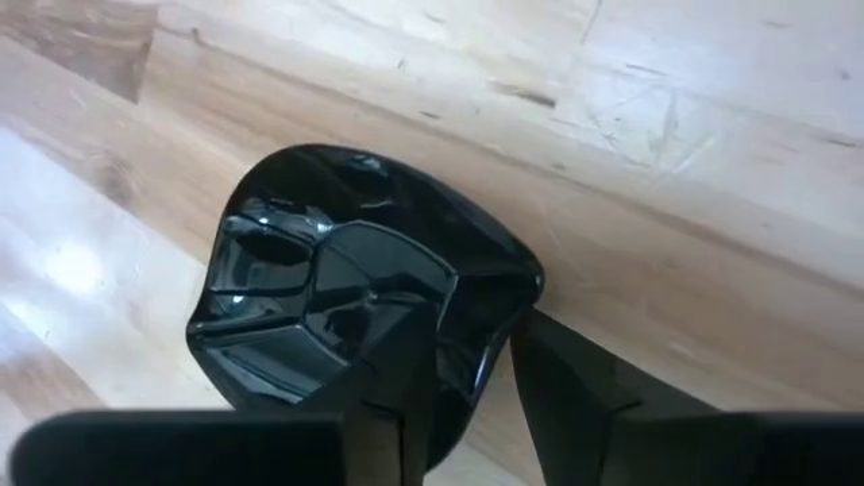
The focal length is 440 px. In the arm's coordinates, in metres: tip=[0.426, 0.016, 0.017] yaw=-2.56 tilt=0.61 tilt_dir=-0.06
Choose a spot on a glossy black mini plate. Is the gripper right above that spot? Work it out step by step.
Glossy black mini plate: at (359, 292)
Where the gripper would land: (474, 319)
Offset right in the picture ≈ -0.025 m
Offset up in the picture ≈ 0.007 m
Picture right, in the arm's axes = (cos(yaw), sin(yaw)) = (cos(-2.56), sin(-2.56)) = (-0.836, -0.549)
Picture up, in the arm's axes = (-sin(yaw), cos(yaw)) = (0.549, -0.836)
Move = offset right · picture right + offset up · picture up = -0.025 · (-0.836, -0.549) + 0.007 · (0.549, -0.836) = (0.025, 0.008) m
Goal = tip + move = (0.426, 0.016) + (0.025, 0.008) = (0.451, 0.024) m
Distance to move = √(0.025² + 0.008²) = 0.026 m
Lined up (within 0.02 m)? 0.026 ≥ 0.02, so no
